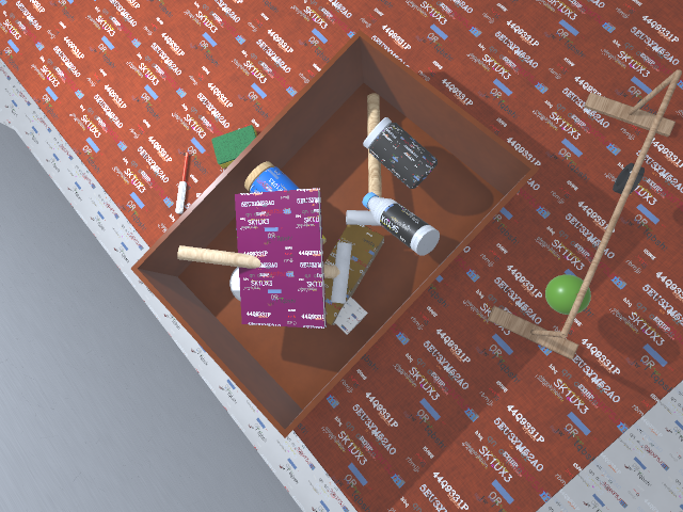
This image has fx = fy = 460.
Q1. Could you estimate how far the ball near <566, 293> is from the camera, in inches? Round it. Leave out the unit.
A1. 30

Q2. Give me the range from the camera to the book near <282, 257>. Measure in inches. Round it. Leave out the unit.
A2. 32

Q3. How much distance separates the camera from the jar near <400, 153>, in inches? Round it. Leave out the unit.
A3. 33

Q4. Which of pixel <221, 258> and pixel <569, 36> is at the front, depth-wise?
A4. pixel <221, 258>

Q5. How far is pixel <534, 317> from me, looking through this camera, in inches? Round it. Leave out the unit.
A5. 35

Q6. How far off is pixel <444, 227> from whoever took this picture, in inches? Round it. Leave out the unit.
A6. 37

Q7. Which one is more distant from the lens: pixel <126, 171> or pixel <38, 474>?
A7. pixel <126, 171>

